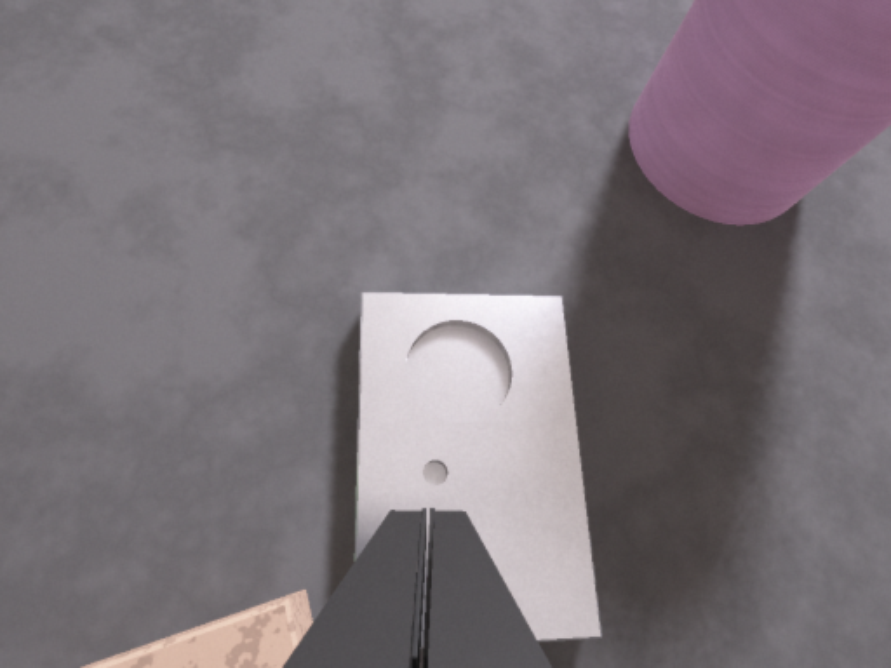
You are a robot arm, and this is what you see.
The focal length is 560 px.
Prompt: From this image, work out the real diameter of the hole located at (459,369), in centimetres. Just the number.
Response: 3

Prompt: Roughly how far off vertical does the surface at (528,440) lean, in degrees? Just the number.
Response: 90

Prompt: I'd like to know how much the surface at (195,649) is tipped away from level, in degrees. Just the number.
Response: 0

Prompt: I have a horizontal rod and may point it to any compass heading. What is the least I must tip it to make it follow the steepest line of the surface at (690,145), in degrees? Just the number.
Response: 90

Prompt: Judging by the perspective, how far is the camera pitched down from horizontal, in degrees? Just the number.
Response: 68

